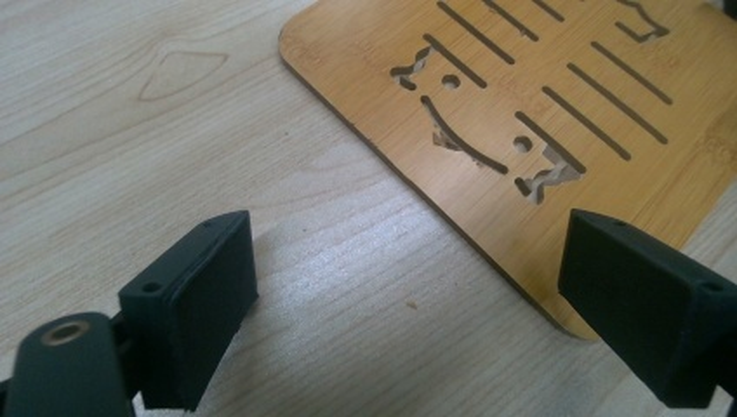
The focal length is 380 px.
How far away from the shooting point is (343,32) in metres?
0.130

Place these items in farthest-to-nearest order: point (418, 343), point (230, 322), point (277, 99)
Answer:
point (277, 99), point (418, 343), point (230, 322)

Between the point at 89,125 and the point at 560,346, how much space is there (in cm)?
15.2

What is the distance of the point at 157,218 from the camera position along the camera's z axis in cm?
10.7

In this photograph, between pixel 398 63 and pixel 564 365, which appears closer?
pixel 564 365

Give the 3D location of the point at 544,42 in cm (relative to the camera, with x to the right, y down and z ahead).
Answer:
(6.3, -6.0, 13.5)

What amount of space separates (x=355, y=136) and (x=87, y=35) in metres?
0.096

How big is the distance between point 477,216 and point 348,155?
0.043 m

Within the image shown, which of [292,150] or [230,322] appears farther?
[292,150]

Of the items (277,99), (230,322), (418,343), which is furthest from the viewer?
(277,99)

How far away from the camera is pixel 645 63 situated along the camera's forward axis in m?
0.135

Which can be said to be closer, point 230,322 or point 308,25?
point 230,322

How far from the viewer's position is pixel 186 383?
63 millimetres

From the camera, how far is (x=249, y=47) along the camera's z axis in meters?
0.128

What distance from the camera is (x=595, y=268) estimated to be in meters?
0.078

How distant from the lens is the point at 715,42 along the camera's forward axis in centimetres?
14.0

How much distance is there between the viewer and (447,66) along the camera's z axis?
128 millimetres

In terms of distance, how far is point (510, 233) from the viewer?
11.0 centimetres

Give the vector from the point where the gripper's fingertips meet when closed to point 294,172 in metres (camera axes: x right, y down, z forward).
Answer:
(-0.032, -0.018, 0.001)

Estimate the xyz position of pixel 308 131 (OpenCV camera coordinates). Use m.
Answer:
(-0.019, -0.024, 0.119)

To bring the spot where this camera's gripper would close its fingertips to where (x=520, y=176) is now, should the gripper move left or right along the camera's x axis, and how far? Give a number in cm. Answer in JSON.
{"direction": "right", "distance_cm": 3.7}

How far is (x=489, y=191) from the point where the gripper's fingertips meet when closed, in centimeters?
3.0

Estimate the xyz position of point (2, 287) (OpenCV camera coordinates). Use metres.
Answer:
(-0.096, 0.021, 0.098)

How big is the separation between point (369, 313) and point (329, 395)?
23 millimetres

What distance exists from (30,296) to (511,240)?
13.1 centimetres

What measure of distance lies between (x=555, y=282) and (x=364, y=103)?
79 mm

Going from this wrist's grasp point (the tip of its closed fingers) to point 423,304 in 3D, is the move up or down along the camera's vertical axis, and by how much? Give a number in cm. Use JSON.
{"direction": "down", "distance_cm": 1.9}
